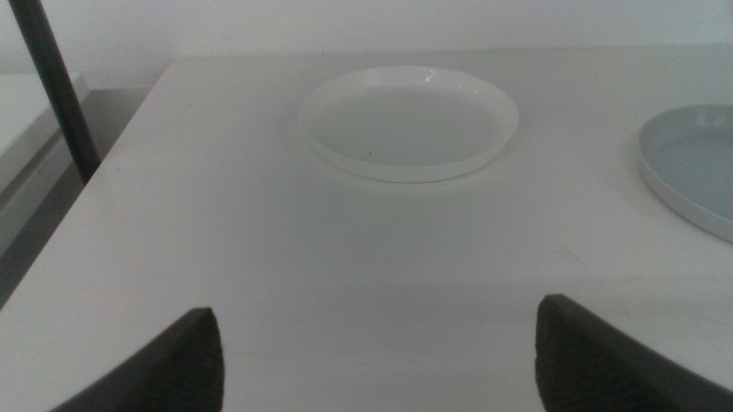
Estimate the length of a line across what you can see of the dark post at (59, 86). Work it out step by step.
Physical size ≈ 1.9 cm
Edge pixels: (46, 92), (71, 82)
Size in pixels = √((71 − 46)² + (92 − 82)²) = 27 px
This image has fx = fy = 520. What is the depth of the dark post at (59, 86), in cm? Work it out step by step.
Distance = focal length × physical size ÷ size in pixels = 520 × 1.9 ÷ 27 = 36.6 cm
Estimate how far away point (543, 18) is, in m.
0.581
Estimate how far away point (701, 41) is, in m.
0.599
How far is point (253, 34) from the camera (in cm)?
58.5
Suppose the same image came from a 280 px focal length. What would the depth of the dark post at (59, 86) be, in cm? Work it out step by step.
Distance = focal length × physical size ÷ size in pixels = 280 × 1.9 ÷ 27 = 19.7 cm
